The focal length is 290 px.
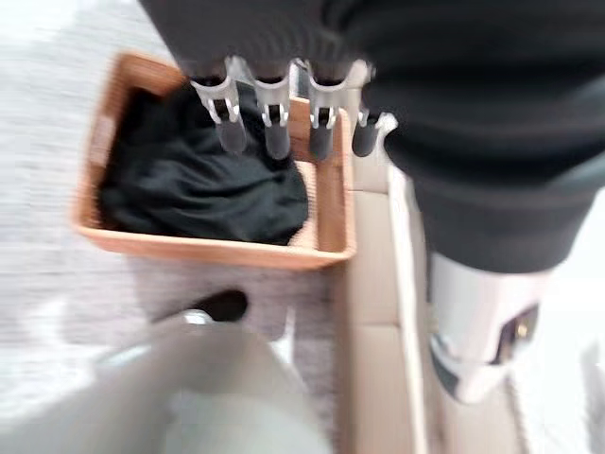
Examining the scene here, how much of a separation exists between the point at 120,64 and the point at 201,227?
25.4 cm

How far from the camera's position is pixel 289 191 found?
526 mm

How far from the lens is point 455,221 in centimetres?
7.3

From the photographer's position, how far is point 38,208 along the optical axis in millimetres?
495

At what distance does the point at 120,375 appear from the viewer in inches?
6.82

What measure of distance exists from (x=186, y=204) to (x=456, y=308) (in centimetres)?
38.9

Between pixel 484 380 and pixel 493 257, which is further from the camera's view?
pixel 484 380

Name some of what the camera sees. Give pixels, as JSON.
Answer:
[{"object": "basket", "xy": [216, 250]}]

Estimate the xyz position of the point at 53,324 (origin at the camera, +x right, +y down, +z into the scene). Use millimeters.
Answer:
(-410, 130, 474)

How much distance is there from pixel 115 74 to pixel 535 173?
20.35 inches

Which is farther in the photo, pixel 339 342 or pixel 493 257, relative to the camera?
pixel 339 342

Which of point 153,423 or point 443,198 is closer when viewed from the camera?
point 443,198

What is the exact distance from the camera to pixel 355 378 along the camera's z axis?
492 millimetres

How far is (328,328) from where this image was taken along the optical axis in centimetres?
60.5

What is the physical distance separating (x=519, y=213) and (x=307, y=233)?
51.1 centimetres

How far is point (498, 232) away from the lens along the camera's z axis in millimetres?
69

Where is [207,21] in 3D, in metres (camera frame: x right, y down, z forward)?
(-0.023, -0.051, 0.068)

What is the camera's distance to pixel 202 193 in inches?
16.69
